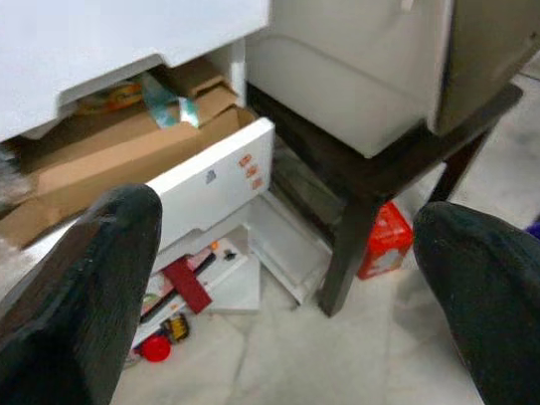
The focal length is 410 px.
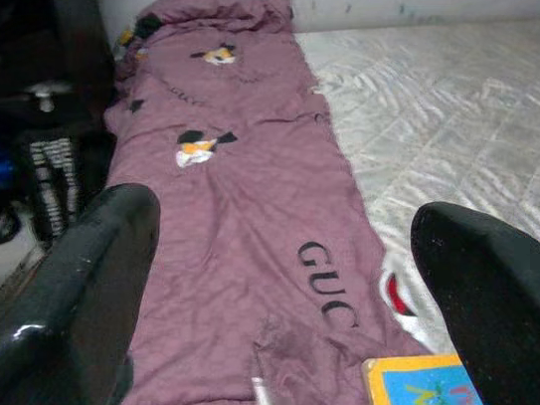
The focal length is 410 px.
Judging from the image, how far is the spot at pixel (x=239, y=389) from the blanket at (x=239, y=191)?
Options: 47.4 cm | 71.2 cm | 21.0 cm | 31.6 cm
31.6 cm
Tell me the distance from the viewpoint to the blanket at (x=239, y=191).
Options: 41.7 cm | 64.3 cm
64.3 cm
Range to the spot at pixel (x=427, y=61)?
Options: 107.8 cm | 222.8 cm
107.8 cm
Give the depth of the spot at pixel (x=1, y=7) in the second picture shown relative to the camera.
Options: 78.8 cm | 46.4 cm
78.8 cm
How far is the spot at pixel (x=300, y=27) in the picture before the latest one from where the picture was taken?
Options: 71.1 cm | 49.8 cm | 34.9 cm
49.8 cm
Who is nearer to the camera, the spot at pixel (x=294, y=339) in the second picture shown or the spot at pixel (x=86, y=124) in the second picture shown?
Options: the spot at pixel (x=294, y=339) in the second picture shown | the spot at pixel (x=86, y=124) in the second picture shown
the spot at pixel (x=294, y=339) in the second picture shown
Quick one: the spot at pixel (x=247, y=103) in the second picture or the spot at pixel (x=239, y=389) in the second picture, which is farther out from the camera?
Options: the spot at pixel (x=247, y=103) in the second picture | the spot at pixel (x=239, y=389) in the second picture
the spot at pixel (x=247, y=103) in the second picture
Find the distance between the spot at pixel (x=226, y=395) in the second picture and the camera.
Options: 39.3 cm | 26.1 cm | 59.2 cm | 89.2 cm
39.3 cm
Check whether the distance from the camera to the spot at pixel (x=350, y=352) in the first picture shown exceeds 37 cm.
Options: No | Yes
Yes
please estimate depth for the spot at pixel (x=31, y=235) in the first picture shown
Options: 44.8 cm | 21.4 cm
44.8 cm
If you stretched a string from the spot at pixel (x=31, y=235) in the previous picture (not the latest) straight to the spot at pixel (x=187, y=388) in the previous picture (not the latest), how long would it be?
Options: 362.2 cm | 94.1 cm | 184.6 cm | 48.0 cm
48.0 cm
